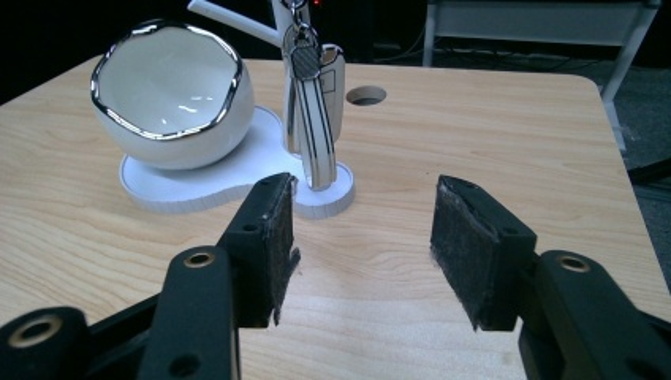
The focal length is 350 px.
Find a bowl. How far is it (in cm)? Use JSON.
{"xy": [173, 94], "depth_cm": 34.7}
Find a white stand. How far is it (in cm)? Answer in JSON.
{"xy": [171, 192], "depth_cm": 30.8}
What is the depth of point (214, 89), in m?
0.348
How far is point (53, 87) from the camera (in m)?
0.559
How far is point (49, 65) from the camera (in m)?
1.169
